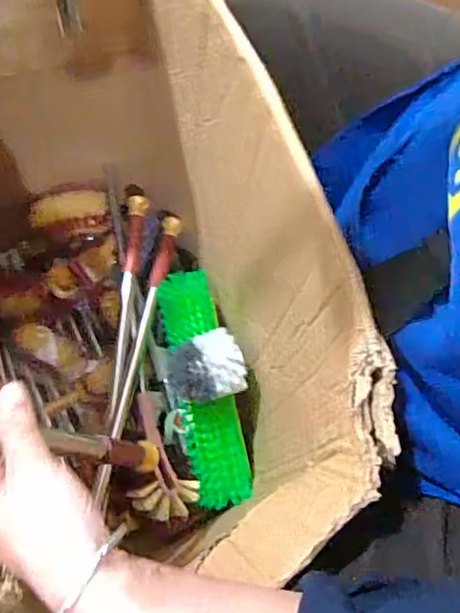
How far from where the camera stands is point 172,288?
2.283 feet

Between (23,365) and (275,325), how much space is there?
1.222ft

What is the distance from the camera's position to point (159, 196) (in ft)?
2.770

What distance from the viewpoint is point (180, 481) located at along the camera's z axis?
0.629 meters

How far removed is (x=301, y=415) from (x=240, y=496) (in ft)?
0.659

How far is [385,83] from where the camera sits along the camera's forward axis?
19.34 inches

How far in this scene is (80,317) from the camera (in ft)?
2.453

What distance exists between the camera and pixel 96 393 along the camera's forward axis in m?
0.684

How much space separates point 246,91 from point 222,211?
0.582ft

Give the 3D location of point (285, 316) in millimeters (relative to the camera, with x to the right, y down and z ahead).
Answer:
(48, 13, 514)

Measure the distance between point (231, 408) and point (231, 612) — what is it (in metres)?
0.427

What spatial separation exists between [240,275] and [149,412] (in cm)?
22.4

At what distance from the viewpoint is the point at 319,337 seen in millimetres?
432

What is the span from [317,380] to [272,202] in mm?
152

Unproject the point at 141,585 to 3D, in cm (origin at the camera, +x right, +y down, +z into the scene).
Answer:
(-4.5, 13.9, 25.4)

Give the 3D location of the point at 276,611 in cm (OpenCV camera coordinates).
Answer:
(2.2, 15.3, 26.1)

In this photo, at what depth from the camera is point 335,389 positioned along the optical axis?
0.392 metres

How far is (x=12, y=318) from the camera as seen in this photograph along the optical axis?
0.722 metres
